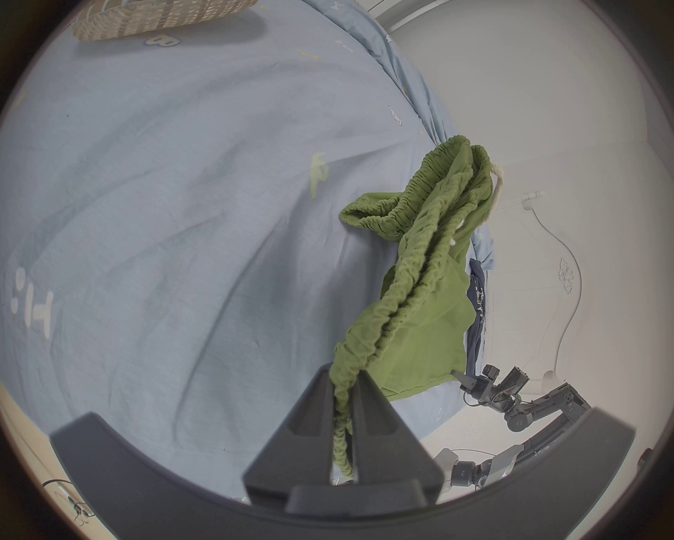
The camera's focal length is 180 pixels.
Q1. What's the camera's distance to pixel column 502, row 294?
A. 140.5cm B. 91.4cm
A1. B

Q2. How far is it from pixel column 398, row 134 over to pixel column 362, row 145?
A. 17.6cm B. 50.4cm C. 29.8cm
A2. A

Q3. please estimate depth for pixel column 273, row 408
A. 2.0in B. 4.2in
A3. B

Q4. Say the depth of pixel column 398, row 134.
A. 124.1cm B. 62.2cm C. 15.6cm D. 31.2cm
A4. D

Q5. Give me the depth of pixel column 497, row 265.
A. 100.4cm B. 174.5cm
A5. A

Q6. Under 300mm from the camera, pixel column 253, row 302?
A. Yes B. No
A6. A

